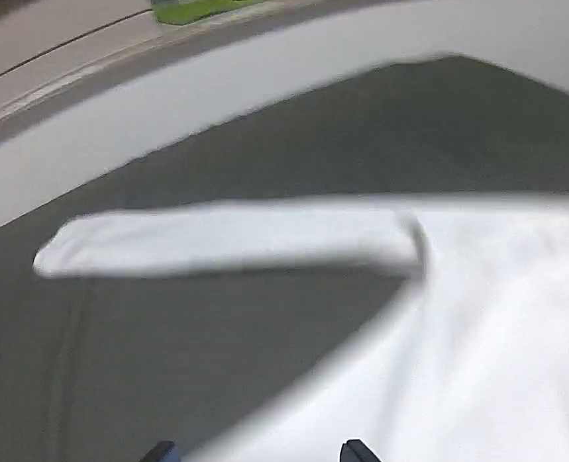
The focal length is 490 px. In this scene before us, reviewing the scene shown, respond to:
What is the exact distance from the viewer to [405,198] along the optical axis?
42.0 cm

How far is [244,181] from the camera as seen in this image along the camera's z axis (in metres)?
0.498

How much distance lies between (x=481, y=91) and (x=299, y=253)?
366mm

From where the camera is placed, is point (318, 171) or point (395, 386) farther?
point (318, 171)

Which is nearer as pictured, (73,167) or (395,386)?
(395,386)

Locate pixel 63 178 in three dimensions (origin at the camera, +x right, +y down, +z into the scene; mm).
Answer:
(-309, -86, 650)

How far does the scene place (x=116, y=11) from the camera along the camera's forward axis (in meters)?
0.580

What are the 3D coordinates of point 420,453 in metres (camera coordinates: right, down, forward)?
(0.073, 0.114, 0.232)

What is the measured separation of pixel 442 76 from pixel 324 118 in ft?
0.640

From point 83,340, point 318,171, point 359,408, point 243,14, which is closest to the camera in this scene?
point 359,408

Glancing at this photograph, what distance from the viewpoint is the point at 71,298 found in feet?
1.334

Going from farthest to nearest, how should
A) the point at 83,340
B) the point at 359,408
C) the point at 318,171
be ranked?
the point at 318,171 → the point at 83,340 → the point at 359,408

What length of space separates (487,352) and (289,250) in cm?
17.7

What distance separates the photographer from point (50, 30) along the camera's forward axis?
557 millimetres

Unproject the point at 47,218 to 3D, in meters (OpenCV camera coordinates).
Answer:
(-0.276, -0.025, 0.535)

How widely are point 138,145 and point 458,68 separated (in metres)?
0.466

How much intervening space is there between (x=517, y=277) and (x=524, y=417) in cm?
11.0

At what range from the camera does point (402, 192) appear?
1.411 feet

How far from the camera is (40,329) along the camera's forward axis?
1.252ft

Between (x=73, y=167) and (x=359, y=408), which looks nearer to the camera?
(x=359, y=408)

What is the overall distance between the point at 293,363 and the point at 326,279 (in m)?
0.077

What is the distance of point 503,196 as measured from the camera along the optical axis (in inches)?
15.76

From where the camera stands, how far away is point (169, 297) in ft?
1.246
